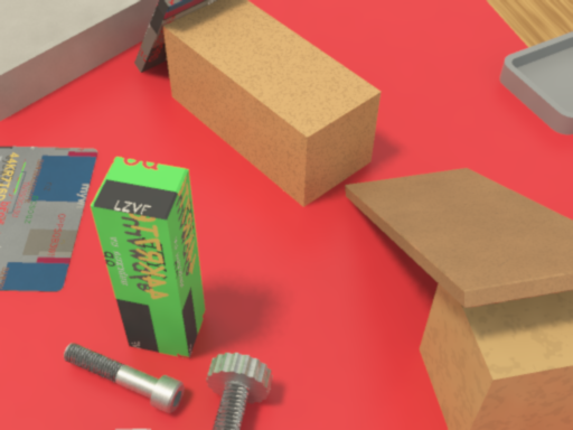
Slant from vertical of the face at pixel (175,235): 1 degree
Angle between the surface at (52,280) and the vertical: 90 degrees
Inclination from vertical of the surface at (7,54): 90 degrees
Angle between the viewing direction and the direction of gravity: 40 degrees
